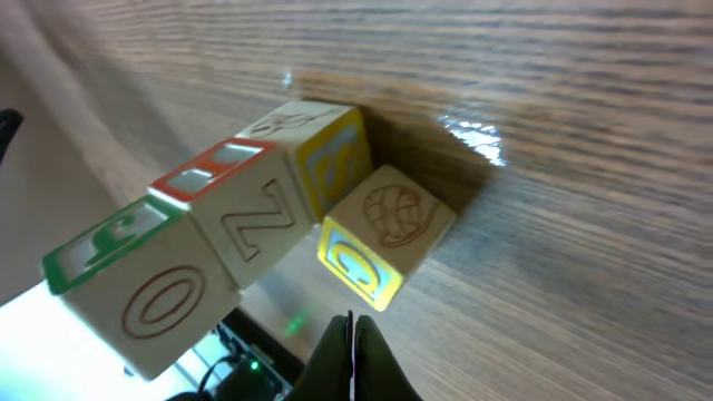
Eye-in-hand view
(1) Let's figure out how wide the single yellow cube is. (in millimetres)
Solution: ~30 mm
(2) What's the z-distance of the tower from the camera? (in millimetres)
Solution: ~90 mm
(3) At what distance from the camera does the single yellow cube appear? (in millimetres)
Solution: ~103 mm
